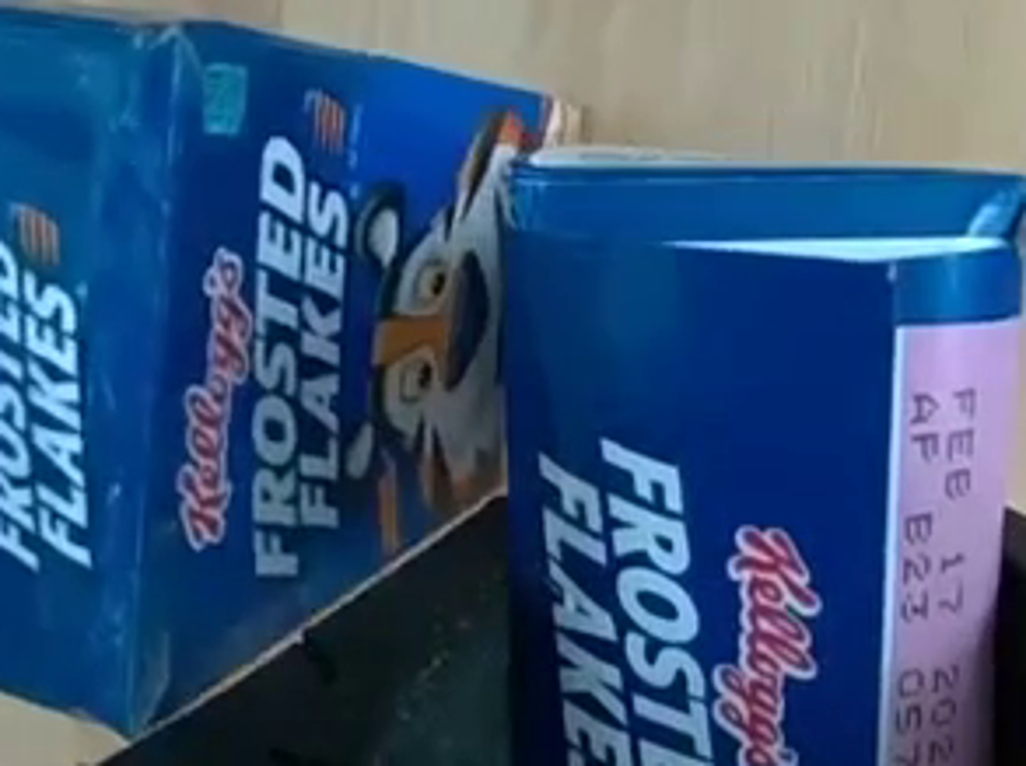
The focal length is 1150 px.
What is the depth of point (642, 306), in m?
0.08
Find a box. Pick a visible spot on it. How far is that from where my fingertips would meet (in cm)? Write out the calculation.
Where the fingertips would meet: at (752, 538), depth ≈ 10.9 cm
Box: at (155, 396), depth ≈ 11.2 cm
Ahead = object depth - fingertip depth = 11.2 - 10.9 = 0.3 cm
Right of the fingertips ≈ -5.8 cm
Down from the fingertips ≈ -1.3 cm
Distance = √(ahead² + right² + down²) = √(0.3² + (-5.8)² + (-1.3)²) = 6.0 cm
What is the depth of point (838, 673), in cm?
8.3
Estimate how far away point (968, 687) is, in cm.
8.6
